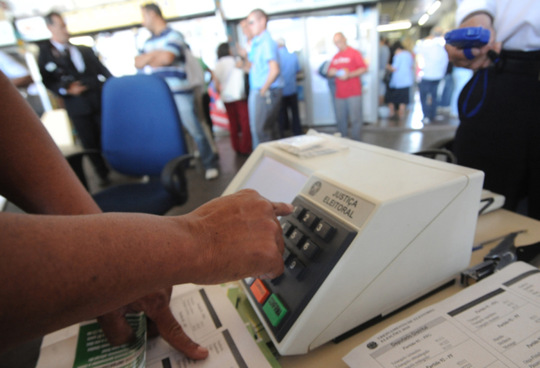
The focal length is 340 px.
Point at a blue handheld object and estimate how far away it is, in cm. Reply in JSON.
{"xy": [468, 37], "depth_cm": 92.6}
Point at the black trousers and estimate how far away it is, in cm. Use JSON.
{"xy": [91, 138], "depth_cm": 295.9}
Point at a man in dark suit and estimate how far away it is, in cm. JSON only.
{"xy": [75, 85], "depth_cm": 273.7}
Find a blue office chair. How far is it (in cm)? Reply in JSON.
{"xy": [140, 146], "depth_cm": 170.7}
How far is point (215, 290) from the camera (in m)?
0.776
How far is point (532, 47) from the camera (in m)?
1.003
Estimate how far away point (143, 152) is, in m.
1.717
